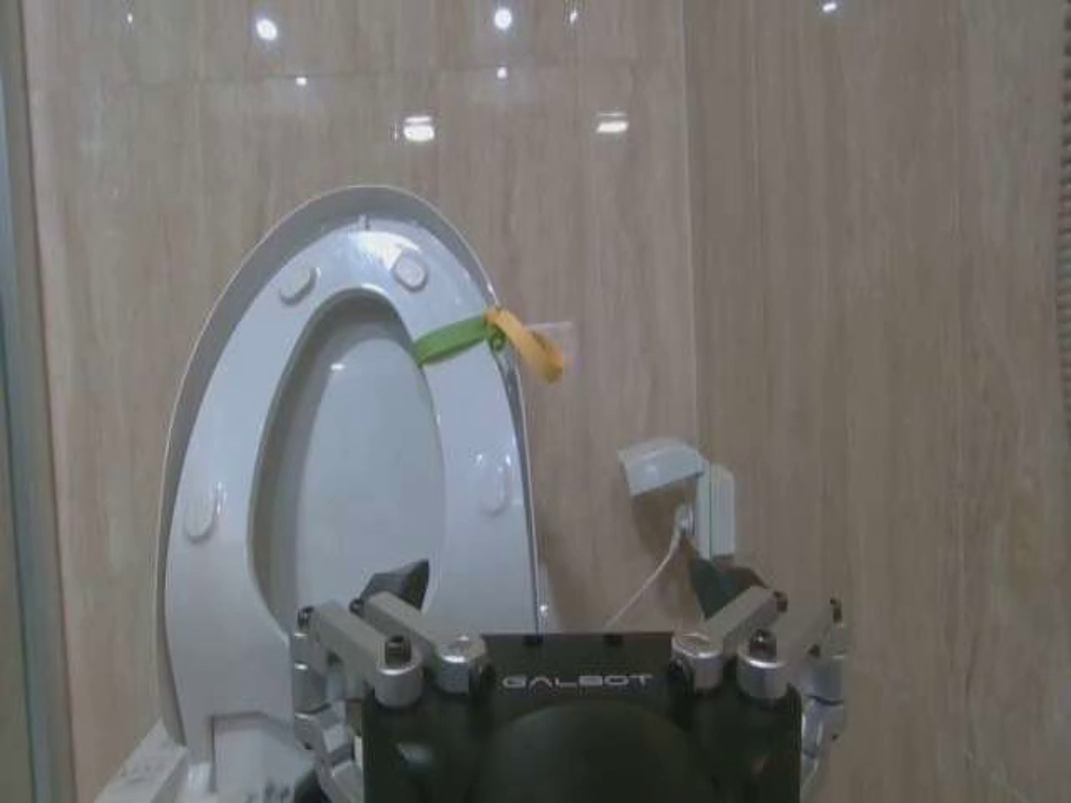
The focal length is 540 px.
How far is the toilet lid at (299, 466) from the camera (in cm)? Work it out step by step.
Actual size ≈ 37.8 cm
Edges: (164, 479), (525, 447)
Size in the image = sqrt((525 - 164)^2 + (479 - 447)^2) = 362 px
Depth = focal length * actual size / size in the image = 540 * 37.8 / 362 = 56.4 cm
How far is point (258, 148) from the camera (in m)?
0.874
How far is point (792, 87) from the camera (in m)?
0.588
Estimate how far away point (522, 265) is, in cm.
91.6
